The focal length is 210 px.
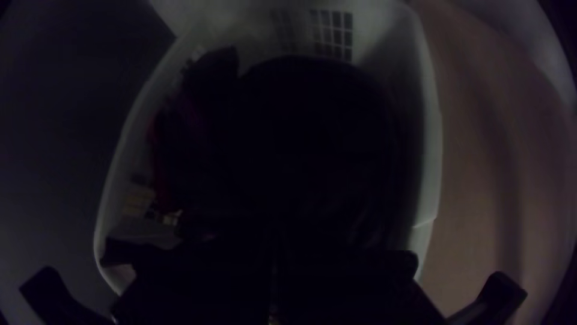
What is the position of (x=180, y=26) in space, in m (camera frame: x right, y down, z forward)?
(-0.196, -0.293, 0.328)

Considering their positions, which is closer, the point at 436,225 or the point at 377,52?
the point at 436,225

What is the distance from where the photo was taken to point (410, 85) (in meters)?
0.189

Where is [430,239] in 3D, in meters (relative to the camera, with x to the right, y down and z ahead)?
(0.137, 0.064, 0.135)

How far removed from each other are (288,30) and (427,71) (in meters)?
0.274

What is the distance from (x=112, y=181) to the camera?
0.255m

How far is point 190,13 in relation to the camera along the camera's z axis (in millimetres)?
328

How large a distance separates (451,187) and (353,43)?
0.998ft

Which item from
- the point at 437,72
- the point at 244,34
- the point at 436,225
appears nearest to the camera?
the point at 436,225

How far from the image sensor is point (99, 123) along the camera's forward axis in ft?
0.955

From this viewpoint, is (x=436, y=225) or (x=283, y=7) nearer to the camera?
(x=436, y=225)

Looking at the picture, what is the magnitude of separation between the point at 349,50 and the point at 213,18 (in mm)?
279

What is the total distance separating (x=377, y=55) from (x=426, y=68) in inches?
6.21

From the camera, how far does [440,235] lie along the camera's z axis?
13.5cm

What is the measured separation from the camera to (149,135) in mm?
301

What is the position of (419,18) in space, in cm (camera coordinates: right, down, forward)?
(22.3, -22.6, 19.4)

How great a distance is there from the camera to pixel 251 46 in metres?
0.381

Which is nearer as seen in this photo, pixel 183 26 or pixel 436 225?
pixel 436 225

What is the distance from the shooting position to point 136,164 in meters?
0.293

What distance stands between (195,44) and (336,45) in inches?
10.82

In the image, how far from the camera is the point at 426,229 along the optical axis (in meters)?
0.135

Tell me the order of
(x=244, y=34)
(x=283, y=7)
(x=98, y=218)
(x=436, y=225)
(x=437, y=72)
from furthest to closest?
1. (x=244, y=34)
2. (x=283, y=7)
3. (x=98, y=218)
4. (x=437, y=72)
5. (x=436, y=225)

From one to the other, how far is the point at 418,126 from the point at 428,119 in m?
0.013
